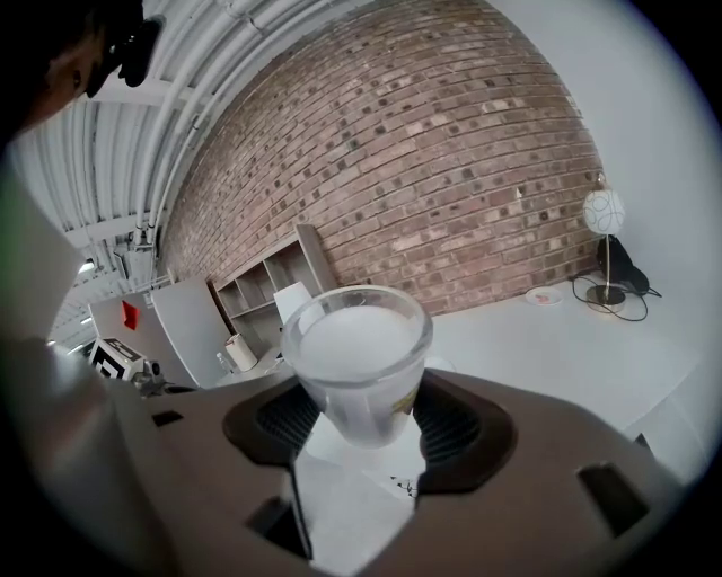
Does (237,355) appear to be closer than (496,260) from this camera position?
No

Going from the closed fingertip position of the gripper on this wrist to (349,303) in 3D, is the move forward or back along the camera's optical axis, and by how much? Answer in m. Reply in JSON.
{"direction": "back", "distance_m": 0.030}

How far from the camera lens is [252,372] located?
33.40 inches

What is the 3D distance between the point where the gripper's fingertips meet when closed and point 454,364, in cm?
45.0

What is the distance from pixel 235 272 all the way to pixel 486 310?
5.081ft

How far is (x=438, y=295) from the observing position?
69.0cm

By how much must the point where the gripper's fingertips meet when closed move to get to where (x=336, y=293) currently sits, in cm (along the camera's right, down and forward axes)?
(-0.6, -5.0, -3.1)

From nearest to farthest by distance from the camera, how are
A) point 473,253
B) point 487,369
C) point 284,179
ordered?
point 487,369 → point 473,253 → point 284,179

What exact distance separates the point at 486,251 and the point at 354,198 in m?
0.574

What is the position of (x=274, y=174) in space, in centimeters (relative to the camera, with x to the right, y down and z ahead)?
(-47.5, -59.2, 74.1)

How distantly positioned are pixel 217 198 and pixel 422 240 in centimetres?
141.9

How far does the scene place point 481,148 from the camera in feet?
1.485

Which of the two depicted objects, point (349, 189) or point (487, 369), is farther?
point (349, 189)

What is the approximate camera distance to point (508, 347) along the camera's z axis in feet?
1.260

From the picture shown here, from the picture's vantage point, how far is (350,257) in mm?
764

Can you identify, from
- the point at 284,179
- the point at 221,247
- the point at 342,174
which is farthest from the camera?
the point at 221,247

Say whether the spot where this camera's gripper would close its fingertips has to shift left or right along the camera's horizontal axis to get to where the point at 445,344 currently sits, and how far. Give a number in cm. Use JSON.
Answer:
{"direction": "right", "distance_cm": 27.8}

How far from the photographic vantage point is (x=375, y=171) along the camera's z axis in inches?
23.96

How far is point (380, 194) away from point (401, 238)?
196mm

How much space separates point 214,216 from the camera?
0.996m

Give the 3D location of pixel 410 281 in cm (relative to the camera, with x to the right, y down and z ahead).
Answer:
(19.3, -2.2, 71.1)

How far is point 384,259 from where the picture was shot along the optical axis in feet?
2.355

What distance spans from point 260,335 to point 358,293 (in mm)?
1411

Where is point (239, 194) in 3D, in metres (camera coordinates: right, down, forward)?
(-0.788, -0.580, 0.854)

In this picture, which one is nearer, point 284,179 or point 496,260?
point 496,260

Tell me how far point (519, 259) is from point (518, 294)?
149 millimetres

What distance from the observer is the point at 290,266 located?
0.865 metres
